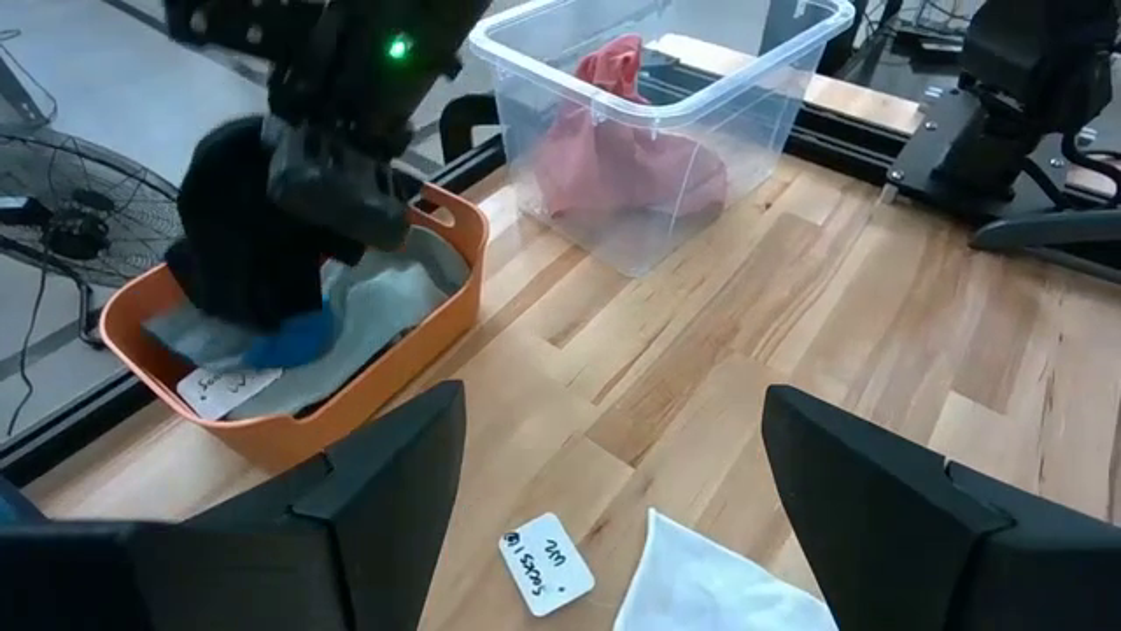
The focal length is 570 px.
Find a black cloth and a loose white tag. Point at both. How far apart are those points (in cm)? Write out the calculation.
Black cloth: at (235, 248), depth ≈ 29.7 cm
Loose white tag: at (547, 567), depth ≈ 29.5 cm
Gap across the image ≈ 23.4 cm
Depth gap = 29.7 - 29.5 = 0.2 cm
Total distance = √(gap across the image² + depth gap²) = √(23.4² + 0.2²) = 23.4 cm
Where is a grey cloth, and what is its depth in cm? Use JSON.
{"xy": [379, 307], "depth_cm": 34.6}
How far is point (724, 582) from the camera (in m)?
0.284
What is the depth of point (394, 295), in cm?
35.6
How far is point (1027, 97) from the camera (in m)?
0.407
